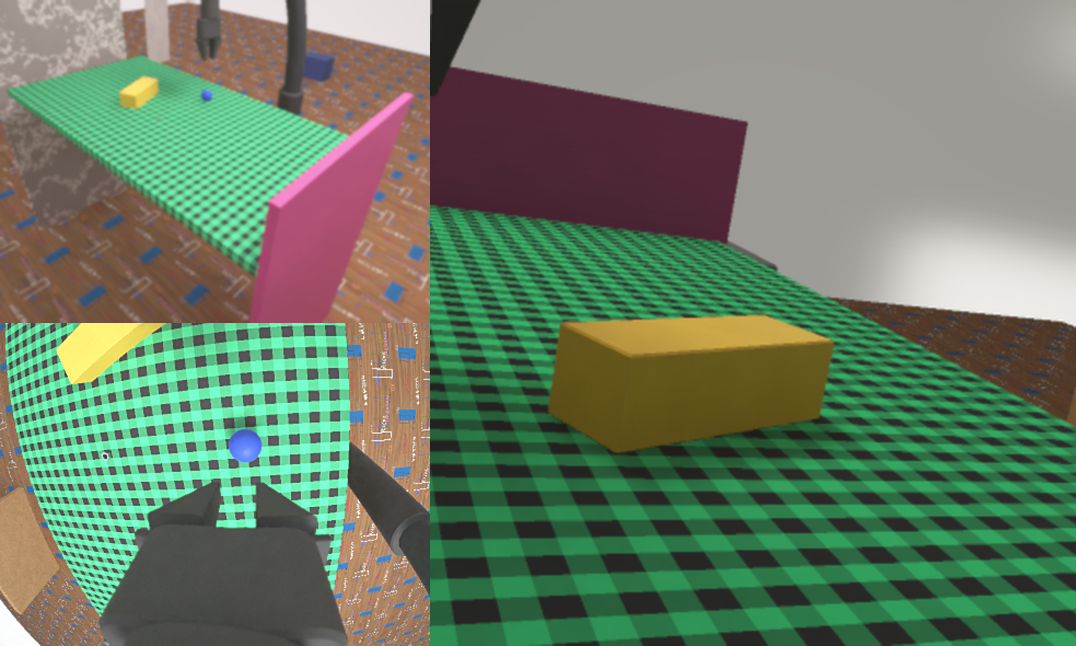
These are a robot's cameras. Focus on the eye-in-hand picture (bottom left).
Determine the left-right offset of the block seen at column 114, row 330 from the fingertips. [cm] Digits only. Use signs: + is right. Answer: -14.6
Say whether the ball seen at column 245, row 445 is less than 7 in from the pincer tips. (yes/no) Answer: Yes
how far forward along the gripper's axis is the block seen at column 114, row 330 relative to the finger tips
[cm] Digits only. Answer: 9.6
